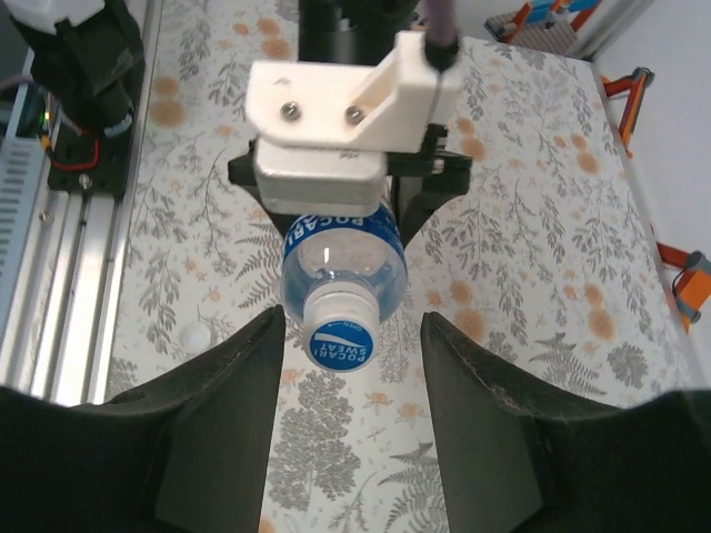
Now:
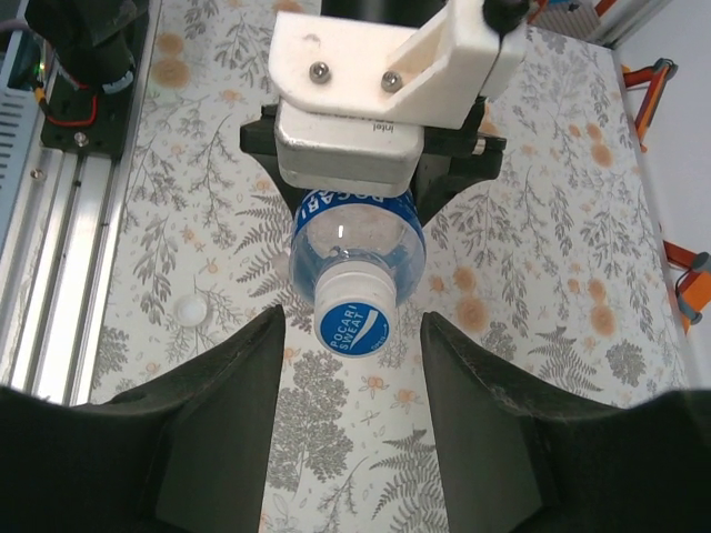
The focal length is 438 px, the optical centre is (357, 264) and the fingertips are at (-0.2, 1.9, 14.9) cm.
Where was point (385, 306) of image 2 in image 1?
[368, 323]
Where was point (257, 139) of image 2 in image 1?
[243, 172]
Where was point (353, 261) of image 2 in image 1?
[337, 282]
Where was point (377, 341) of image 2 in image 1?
[364, 355]
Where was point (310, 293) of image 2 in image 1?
[301, 313]
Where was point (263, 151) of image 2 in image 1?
[249, 182]
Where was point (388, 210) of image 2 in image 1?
[368, 232]
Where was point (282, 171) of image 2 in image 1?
[264, 200]
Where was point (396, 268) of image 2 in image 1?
[380, 286]
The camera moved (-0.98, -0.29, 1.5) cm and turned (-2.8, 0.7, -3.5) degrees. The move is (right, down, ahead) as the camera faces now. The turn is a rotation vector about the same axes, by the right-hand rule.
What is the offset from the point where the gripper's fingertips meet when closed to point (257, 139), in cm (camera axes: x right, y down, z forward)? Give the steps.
Same point in image 1: (243, 172)
Lens distortion: small
Without the rotation = (243, 172) rotated by (2.8, -0.7, 3.5) degrees = (242, 142)
Parallax in x = 242 − 257 = -15 px
Pixels from centre = 242 − 357 = -115 px
Depth = (focal length × move right − pixels from centre × move ahead) / parallax = (438 × (-0.98) − (-115) × 1.5) / (-15) = (-429.24 − (-172.5)) / (-15) = -256.74 / (-15) = 17.1 cm
Right of the camera = (x − centre x) × depth / focal length = (257 − 357) × 17.1 / 438 = -3.9 cm
Down from the camera = (y − centre y) × depth / focal length = (139 − 264) × 17.1 / 438 = -4.9 cm
From the fingertips = (right, down, depth) − fingertips = (-3.9, -4.9, 17.1) − (-0.2, 1.9, 14.9) = (-3.7, -6.8, 2.2) cm
If I closed now, would that point be between the fingertips? no
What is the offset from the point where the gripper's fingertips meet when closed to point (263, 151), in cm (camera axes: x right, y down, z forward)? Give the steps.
Same point in image 1: (249, 182)
Lens distortion: small
Without the rotation = (249, 182) rotated by (2.8, -0.7, 3.5) degrees = (248, 153)
Parallax in x = 248 − 263 = -15 px
Pixels from centre = 248 − 357 = -109 px
Depth = (focal length × move right − pixels from centre × move ahead) / parallax = (438 × (-0.98) − (-109) × 1.5) / (-15) = (-429.24 − (-163.5)) / (-15) = -265.74 / (-15) = 17.7 cm
Right of the camera = (x − centre x) × depth / focal length = (263 − 357) × 17.7 / 438 = -3.8 cm
Down from the camera = (y − centre y) × depth / focal length = (151 − 264) × 17.7 / 438 = -4.6 cm
From the fingertips = (right, down, depth) − fingertips = (-3.8, -4.6, 17.7) − (-0.2, 1.9, 14.9) = (-3.6, -6.5, 2.8) cm
If I closed now, would that point be between the fingertips? no
